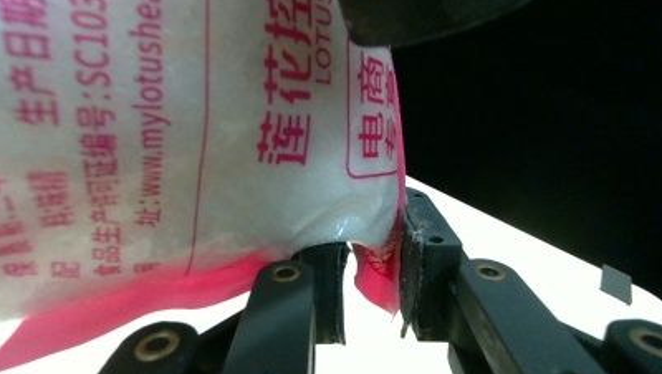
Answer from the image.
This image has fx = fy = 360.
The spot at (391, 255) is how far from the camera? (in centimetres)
Around 9.4 cm.
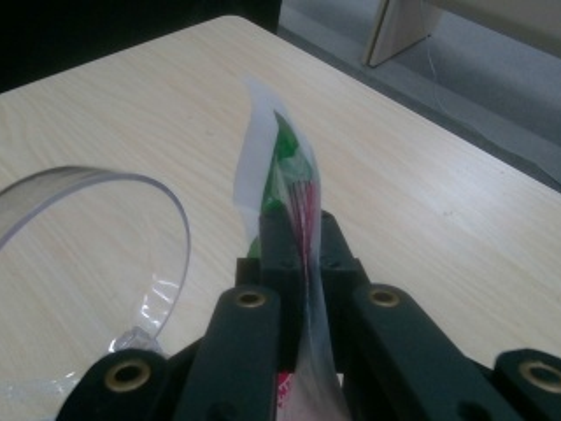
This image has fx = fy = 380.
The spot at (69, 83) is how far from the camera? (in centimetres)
Around 39.6 cm.
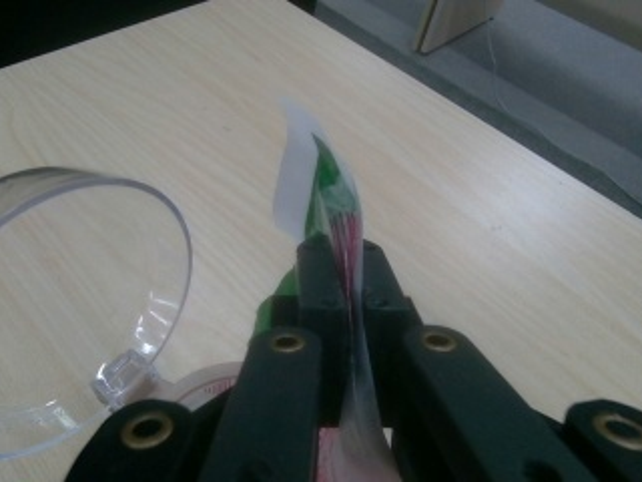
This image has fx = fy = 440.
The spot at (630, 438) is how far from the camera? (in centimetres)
Around 5.7 cm.
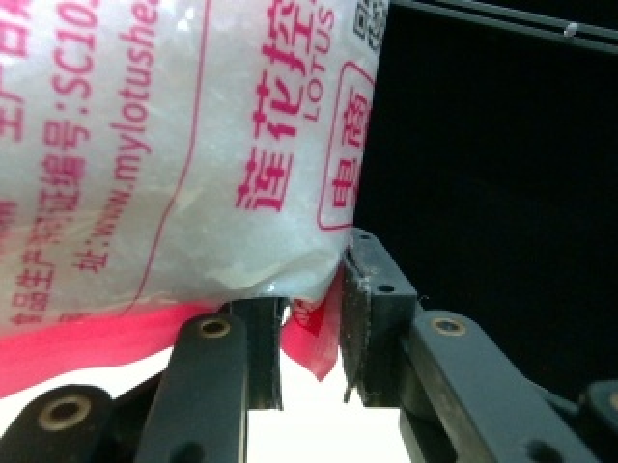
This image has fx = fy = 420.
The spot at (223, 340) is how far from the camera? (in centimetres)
Around 6.7 cm.
